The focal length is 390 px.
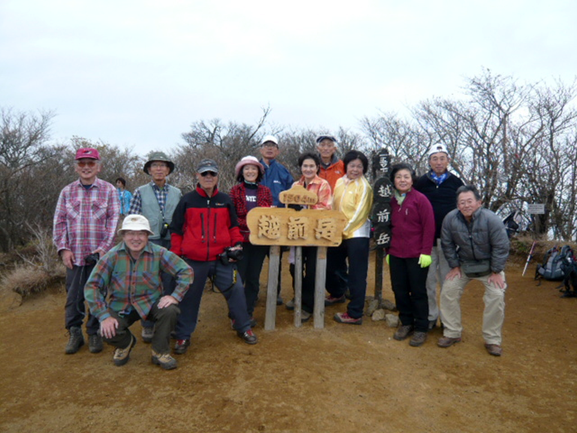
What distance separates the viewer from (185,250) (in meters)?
3.60

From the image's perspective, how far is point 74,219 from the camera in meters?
3.64

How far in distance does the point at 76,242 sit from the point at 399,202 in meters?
3.18

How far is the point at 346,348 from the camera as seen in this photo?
3791 millimetres

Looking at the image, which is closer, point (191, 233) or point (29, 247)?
point (191, 233)

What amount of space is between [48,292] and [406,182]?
219 inches

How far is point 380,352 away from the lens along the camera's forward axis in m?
3.72

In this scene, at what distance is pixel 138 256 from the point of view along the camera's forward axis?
10.8ft

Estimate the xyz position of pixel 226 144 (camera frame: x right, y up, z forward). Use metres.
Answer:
(-4.01, 4.63, 25.02)

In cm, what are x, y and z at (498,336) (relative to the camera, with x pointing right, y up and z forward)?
(200, -115, 371)

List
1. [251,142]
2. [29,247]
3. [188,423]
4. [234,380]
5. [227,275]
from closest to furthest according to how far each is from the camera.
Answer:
1. [188,423]
2. [234,380]
3. [227,275]
4. [29,247]
5. [251,142]

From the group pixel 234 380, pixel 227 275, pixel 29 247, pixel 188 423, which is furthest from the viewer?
pixel 29 247

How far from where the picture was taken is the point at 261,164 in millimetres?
4375

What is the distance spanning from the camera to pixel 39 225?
8688mm

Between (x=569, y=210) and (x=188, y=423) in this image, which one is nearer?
(x=188, y=423)

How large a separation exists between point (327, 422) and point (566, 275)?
197 inches

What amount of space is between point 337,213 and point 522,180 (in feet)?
25.0

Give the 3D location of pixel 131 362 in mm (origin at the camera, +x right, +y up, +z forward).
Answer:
(-1390, -1291, 3430)

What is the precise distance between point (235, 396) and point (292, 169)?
15.2 metres

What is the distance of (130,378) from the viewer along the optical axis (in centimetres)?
315

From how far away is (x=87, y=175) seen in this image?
367 centimetres

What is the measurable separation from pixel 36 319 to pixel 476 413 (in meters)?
4.95
